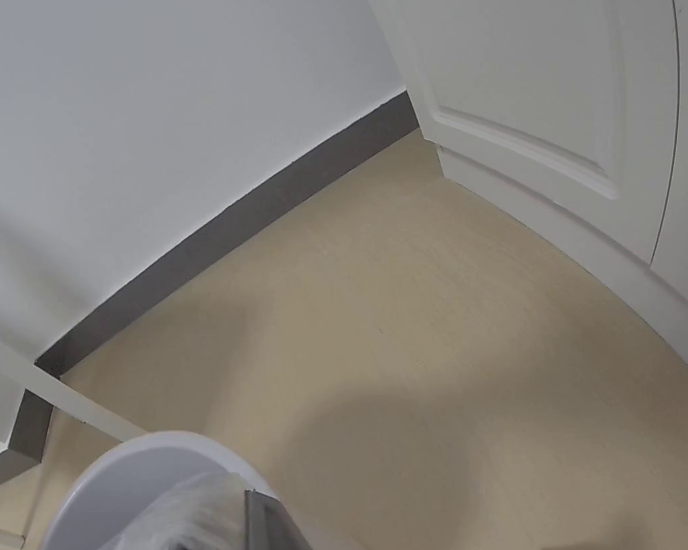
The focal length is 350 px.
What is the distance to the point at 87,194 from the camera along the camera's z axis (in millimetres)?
561

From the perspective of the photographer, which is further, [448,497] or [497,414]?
[497,414]

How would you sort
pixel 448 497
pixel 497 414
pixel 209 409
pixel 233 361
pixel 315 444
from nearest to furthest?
1. pixel 448 497
2. pixel 497 414
3. pixel 315 444
4. pixel 209 409
5. pixel 233 361

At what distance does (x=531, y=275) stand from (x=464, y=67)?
10.30 inches

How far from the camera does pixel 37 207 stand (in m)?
0.517

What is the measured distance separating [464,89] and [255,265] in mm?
486

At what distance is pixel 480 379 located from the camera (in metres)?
0.379

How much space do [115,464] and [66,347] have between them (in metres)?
0.765

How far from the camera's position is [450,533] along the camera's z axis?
0.914ft

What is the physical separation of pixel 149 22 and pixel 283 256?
1.657ft

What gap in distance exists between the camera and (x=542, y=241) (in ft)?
1.558

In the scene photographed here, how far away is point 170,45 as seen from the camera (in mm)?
508

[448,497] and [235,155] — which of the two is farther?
[235,155]

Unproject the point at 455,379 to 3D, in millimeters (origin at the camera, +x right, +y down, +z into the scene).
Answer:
(131, 114, 390)

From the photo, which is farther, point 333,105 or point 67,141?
point 333,105

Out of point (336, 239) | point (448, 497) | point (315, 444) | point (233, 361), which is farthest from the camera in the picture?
point (336, 239)

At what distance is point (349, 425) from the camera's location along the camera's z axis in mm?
393

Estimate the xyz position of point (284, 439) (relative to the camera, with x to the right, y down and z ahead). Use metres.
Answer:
(-0.068, 0.209, 0.404)

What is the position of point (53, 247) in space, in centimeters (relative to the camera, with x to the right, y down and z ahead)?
(-61.6, -7.9, 57.1)

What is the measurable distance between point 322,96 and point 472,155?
34.5cm

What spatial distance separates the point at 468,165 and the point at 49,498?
1.000 metres

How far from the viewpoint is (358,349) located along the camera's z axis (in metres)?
0.465

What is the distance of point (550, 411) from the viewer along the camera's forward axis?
1.077ft
